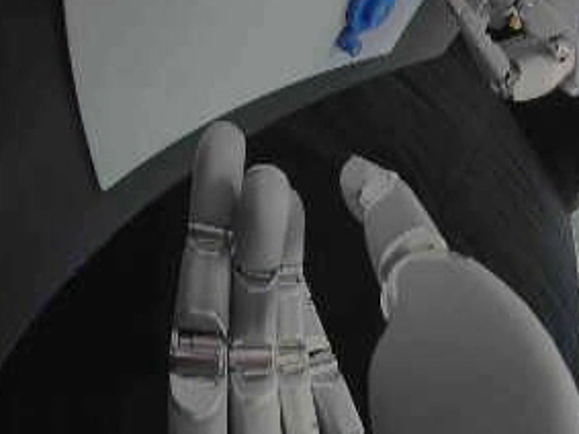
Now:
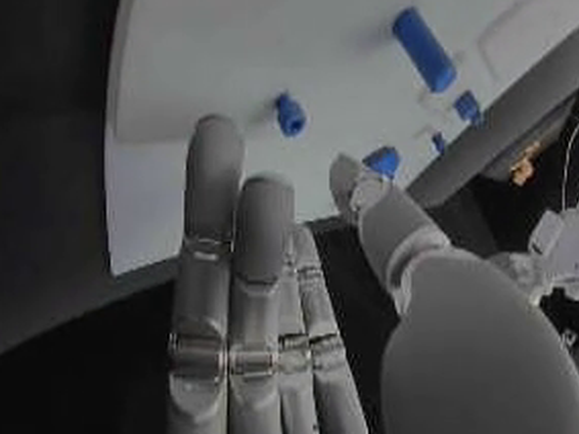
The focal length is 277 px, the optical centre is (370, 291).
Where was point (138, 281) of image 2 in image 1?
[136, 197]
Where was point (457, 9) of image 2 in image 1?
out of view
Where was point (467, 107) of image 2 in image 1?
out of view
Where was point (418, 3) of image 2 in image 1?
out of view
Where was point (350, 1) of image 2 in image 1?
out of view
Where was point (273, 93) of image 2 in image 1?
out of view
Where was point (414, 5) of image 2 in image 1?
out of view
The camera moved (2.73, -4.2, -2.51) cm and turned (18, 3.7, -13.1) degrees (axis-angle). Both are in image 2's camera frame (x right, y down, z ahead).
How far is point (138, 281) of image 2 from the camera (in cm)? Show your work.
Same point in image 1: (136, 197)
Lens distortion: too large to triangulate
Depth by eye ≈ 19.6 cm
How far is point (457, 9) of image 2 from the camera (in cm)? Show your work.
Same point in image 1: out of view, so can't triangulate
Depth by eye ≈ 13.9 cm
